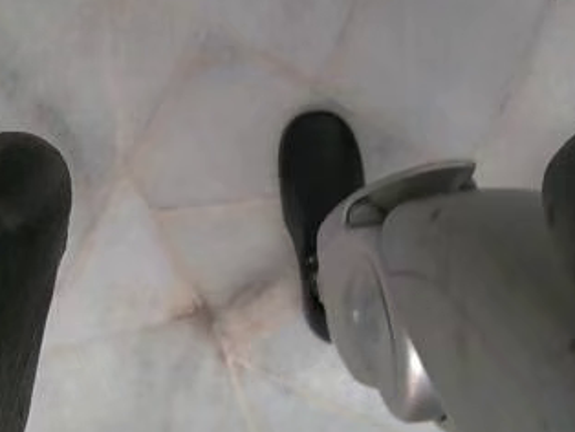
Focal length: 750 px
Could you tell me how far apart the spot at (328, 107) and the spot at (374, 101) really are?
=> approximately 0.037 m
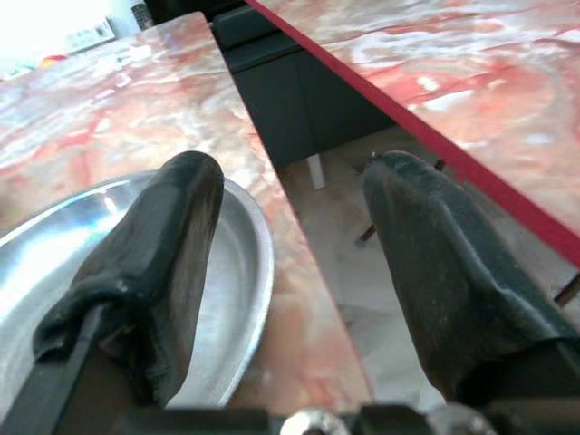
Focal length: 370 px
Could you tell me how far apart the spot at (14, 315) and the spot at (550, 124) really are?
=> approximately 0.295 m
